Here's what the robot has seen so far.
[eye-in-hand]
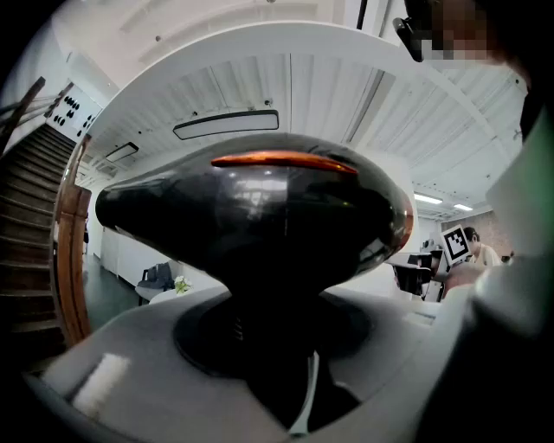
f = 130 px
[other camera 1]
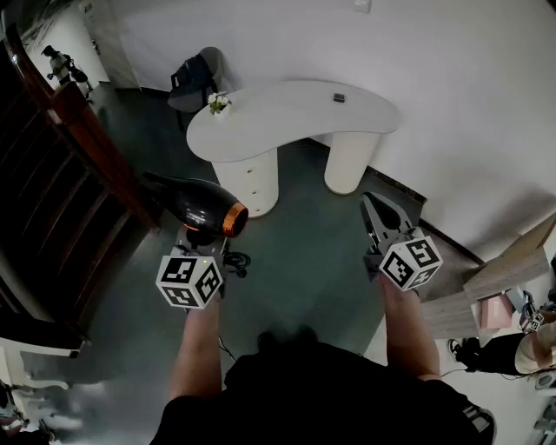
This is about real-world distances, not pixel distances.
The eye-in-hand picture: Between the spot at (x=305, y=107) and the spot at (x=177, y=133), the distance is 1.41 m.
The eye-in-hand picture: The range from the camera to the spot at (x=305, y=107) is 1.15 m.
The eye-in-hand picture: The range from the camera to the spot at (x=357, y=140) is 1.43 m.
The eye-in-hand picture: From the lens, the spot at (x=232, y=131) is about 1.12 m away.
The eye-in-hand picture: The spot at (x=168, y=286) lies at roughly 1.22 m from the camera.
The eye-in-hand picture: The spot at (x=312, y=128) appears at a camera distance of 1.43 m.
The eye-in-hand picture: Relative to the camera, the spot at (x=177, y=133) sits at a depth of 1.06 m.
